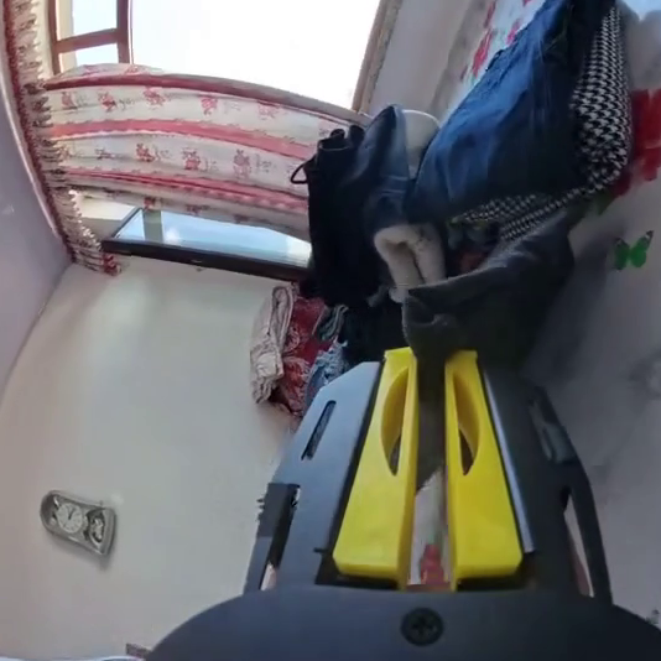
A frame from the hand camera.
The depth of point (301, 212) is 222.8 cm.
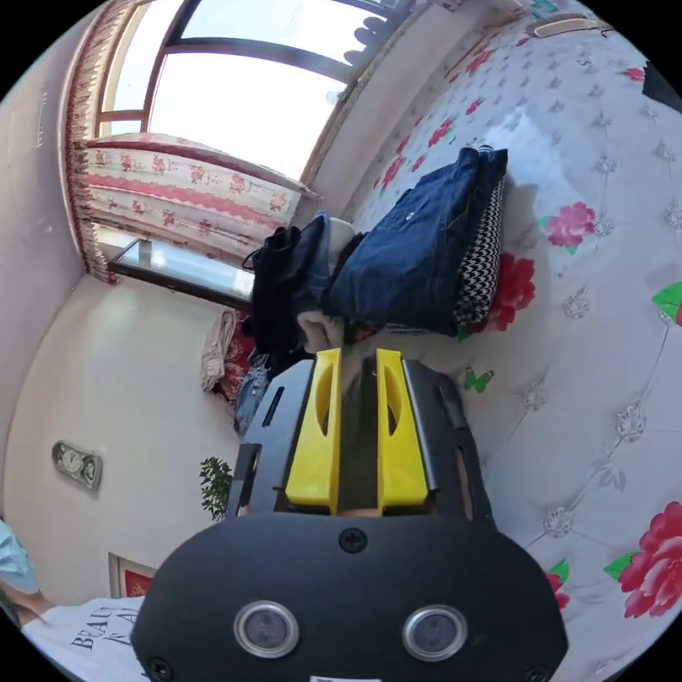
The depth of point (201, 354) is 215.7 cm.
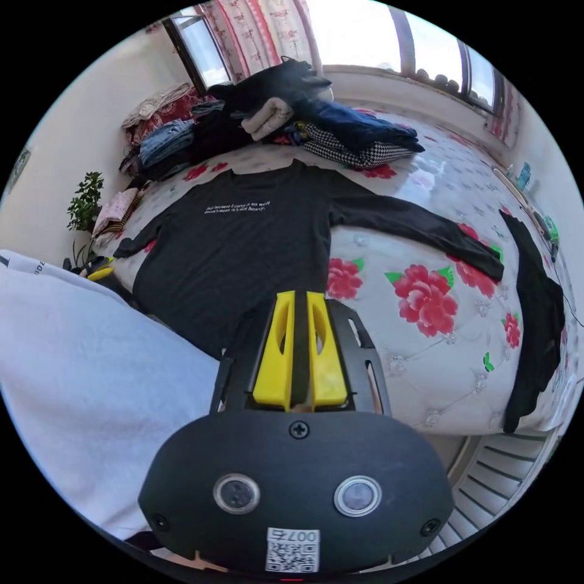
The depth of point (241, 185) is 47.3 cm.
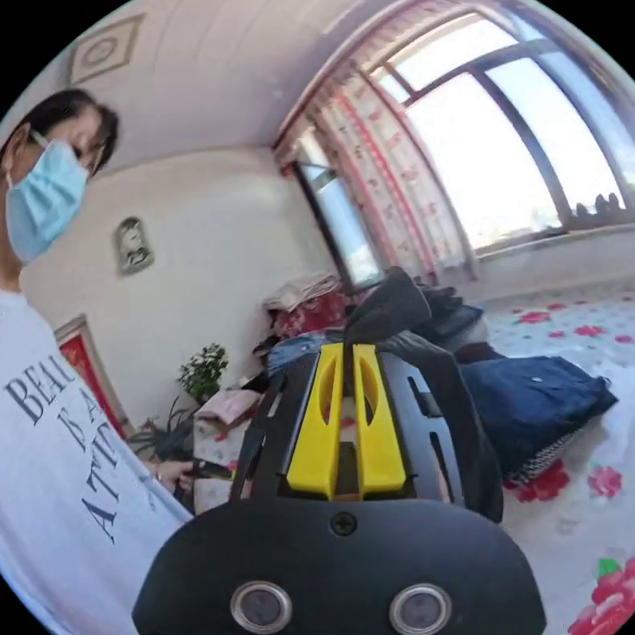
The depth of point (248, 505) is 4.2 cm.
